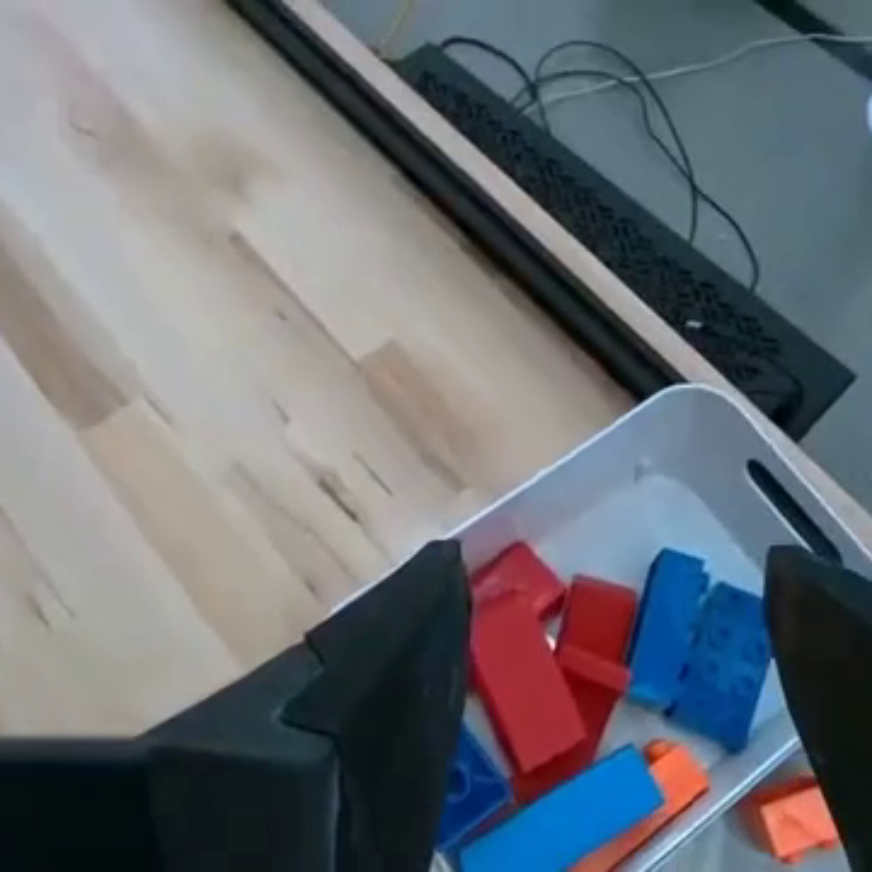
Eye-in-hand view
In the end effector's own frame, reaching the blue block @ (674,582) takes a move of 0.04 metres right, 0.12 metres down and 0.20 metres forward.
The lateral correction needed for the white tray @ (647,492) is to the right.
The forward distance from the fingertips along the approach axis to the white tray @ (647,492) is 0.25 metres.
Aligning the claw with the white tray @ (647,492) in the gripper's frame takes 0.04 metres right and 0.10 metres down.
